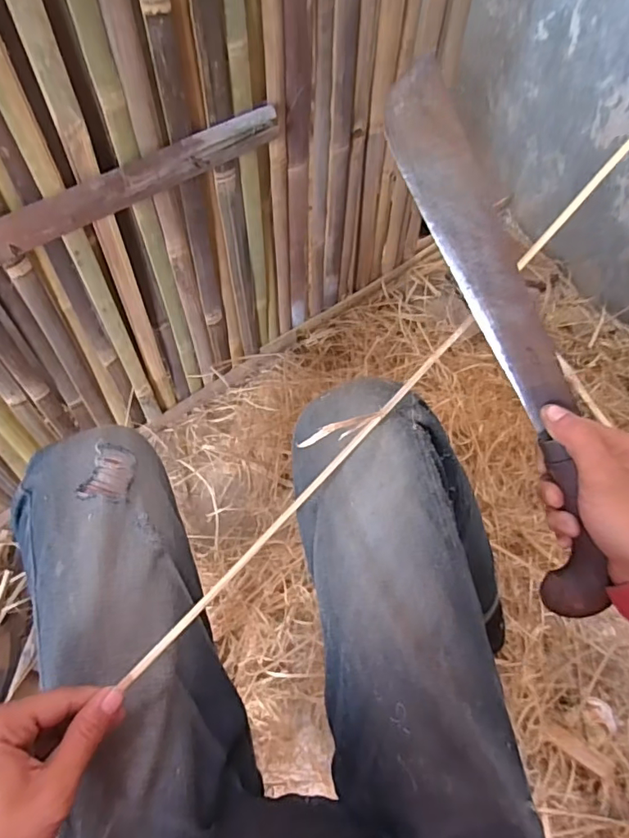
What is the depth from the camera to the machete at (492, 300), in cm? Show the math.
Edges: (411, 66), (598, 615)
Physical size across the view ≈ 41.3 cm
Size in the image = sqrt((598 - 411)^2 + (615 - 66)^2) = 580 px
Focal length ≈ 520 px
Distance = focal length * physical size / size in the image = 520 * 41.3 / 580 = 37.0 cm
